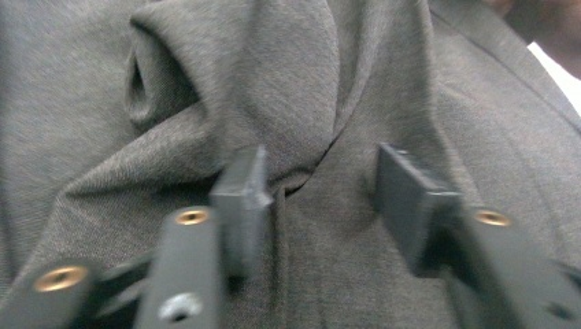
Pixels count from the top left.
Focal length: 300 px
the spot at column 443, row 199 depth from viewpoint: 7.2 cm
